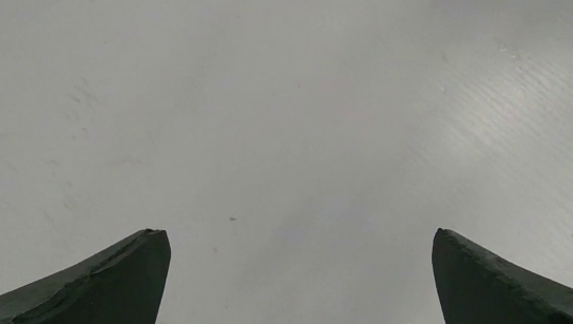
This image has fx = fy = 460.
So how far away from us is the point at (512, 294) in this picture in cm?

Maybe 8.8 cm.

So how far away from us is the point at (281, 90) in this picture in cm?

Maybe 40.8 cm.

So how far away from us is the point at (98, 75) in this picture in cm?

Maybe 46.9 cm.

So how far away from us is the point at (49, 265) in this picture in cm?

Maybe 50.4 cm.

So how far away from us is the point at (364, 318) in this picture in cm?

Maybe 39.3 cm.

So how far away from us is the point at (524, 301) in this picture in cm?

Maybe 8.4 cm.

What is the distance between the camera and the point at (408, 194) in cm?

37.6 cm from the camera.

